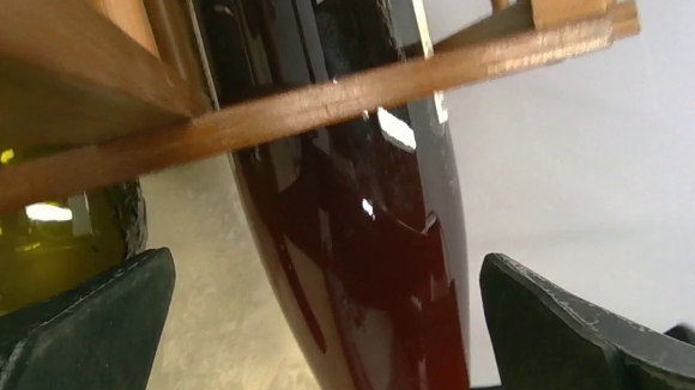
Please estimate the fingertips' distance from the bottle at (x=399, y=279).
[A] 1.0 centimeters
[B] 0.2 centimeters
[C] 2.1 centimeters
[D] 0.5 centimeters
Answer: [C] 2.1 centimeters
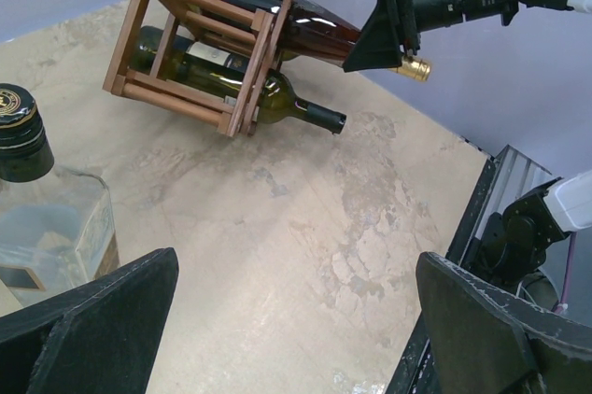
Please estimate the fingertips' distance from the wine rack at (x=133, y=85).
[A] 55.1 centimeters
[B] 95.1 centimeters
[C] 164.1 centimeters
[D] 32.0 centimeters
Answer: [D] 32.0 centimeters
